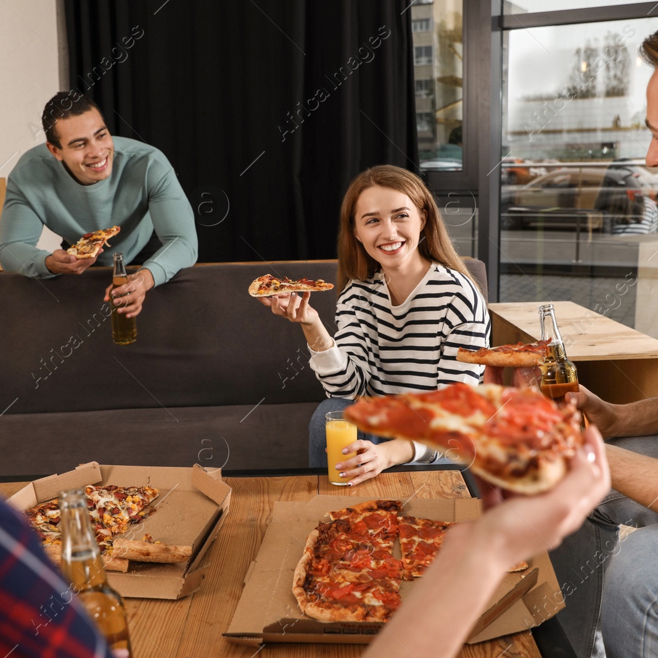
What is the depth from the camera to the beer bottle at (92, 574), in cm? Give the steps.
Edge pixels: (61, 491), (120, 657)
Real span across the line of sight ≈ 21.7 cm
Span in pixels = √((120 - 61)² + (657 - 491)²) = 176 px
Focal length ≈ 720 px
Depth = focal length × real span / span in pixels = 720 × 21.7 / 176 = 88.8 cm
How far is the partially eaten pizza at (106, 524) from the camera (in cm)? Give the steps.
Edge pixels: (28, 510), (152, 513)
Real span across the line of sight ≈ 25.1 cm
Span in pixels = √((152 - 28)² + (513 - 510)²) = 124 px
Depth = focal length × real span / span in pixels = 720 × 25.1 / 124 = 145.7 cm
